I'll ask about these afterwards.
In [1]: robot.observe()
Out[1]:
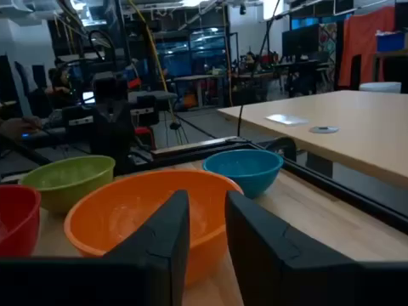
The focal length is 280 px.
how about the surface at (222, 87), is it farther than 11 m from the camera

No.

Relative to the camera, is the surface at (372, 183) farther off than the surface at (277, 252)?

Yes.

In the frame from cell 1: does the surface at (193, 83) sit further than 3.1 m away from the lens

Yes.

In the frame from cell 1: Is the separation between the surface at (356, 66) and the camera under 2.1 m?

No.

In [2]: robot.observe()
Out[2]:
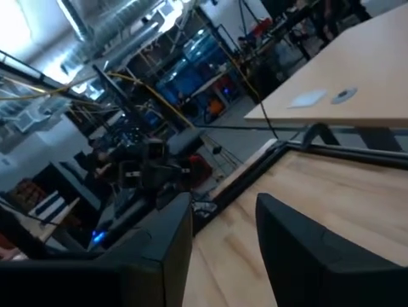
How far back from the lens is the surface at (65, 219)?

About 2.98 m.

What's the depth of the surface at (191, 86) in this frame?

About 5.18 m.

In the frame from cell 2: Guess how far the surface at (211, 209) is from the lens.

About 0.82 m.

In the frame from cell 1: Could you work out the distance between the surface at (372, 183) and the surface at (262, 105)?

About 0.81 m.

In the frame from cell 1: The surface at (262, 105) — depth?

About 1.32 m.

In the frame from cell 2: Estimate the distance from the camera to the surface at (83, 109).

About 4.55 m.

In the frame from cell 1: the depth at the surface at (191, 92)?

About 5.42 m.

